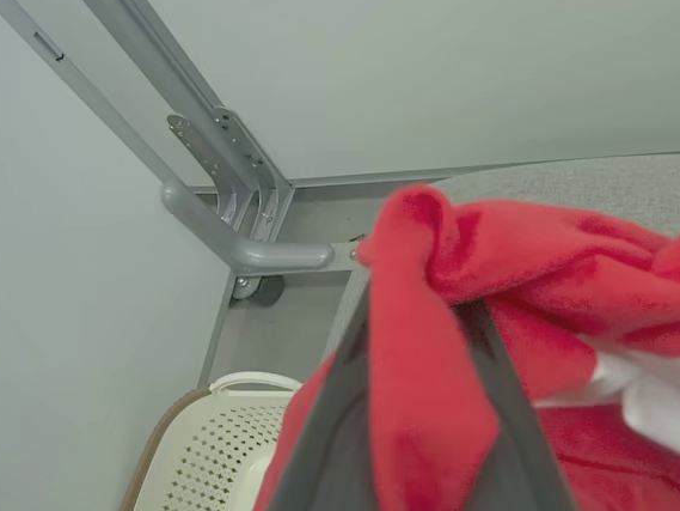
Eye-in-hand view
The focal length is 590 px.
(1) What's the depth of the point at 239,415 in this frame?
Solution: That's 679 millimeters.
(2) Any idea how far the cream perforated basket at 176,502 is from the point at 275,336?
Solution: approx 236 millimeters
(3) Please determine whether the point at 251,127 is closer to the camera than the point at 628,7.
Solution: no
(4) I need to know which of the cream perforated basket at 176,502 and the point at 275,336 is farther from the camera.
Solution: The point at 275,336 is farther.
(5) Check: the point at 291,135 nearer than 400 millimeters to camera?
Solution: no
(6) What depth would a depth sensor at the camera report for the point at 642,19?
Solution: The depth is 514 millimeters.
(7) What depth does the camera see the point at 25,168 at?
Solution: Roughly 564 millimeters.
